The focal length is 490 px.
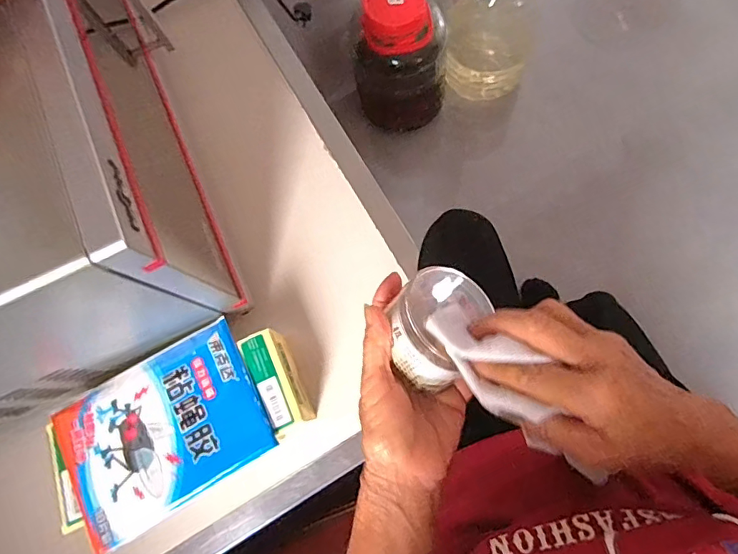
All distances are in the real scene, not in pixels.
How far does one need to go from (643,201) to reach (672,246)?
137 millimetres

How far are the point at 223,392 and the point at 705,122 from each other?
1287 mm

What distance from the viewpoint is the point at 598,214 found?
4.095 ft

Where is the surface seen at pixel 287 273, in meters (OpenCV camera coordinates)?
(-0.101, -0.007, 0.628)

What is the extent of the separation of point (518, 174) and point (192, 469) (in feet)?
3.531

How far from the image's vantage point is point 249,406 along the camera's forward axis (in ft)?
1.705

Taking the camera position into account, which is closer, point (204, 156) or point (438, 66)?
point (204, 156)

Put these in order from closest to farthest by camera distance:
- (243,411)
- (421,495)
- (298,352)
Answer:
(421,495)
(243,411)
(298,352)

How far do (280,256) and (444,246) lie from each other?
0.690ft

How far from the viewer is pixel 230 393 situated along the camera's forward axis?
0.523m

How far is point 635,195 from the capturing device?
48.15 inches

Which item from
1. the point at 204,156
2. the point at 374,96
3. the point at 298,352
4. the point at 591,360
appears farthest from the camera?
the point at 374,96

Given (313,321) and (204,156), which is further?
(204,156)

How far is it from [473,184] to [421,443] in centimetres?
105.6

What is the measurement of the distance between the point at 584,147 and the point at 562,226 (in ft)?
0.701

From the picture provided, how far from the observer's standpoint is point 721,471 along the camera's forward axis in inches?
10.81

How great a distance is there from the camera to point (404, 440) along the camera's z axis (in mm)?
326

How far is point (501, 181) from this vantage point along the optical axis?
4.261 ft

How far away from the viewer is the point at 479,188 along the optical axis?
1297 mm

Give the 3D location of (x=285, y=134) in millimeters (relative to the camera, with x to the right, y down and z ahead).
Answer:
(-114, -198, 674)

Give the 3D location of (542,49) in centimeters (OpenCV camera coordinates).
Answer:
(44.2, -58.1, 118.2)

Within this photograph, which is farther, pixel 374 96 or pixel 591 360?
pixel 374 96

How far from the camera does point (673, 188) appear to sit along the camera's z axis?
3.929 ft
